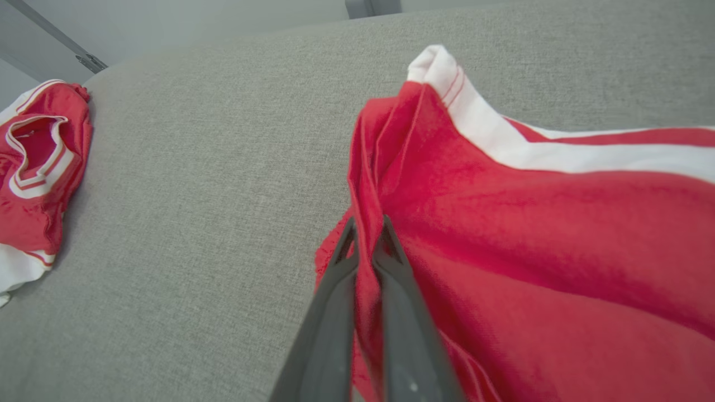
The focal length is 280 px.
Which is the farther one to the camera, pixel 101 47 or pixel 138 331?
pixel 101 47

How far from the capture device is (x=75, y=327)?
0.659 ft

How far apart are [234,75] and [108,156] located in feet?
0.52

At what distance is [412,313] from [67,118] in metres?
0.47

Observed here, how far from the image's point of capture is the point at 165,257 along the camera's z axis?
0.20 meters

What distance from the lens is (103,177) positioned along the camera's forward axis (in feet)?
0.87

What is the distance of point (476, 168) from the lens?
0.456ft

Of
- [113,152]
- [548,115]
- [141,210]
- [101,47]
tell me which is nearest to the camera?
[548,115]

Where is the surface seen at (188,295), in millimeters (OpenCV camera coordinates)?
(-109, 62, 177)

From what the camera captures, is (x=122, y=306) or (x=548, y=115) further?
(x=122, y=306)

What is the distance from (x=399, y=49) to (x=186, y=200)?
0.21 meters

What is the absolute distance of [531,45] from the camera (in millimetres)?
189

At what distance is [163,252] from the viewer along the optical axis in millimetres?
198

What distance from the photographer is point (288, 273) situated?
16.1 cm

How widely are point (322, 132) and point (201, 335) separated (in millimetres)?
152

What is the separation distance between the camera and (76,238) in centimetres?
23.9

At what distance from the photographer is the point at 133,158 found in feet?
0.85

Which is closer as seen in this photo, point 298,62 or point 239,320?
point 239,320

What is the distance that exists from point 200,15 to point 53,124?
19.57 inches

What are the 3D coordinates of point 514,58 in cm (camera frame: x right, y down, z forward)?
(10.9, -9.8, 18.7)

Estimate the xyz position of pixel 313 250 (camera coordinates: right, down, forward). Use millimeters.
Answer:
(-25, 29, 162)

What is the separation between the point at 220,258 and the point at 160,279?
51mm

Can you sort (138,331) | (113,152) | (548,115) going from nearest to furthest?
(548,115), (138,331), (113,152)
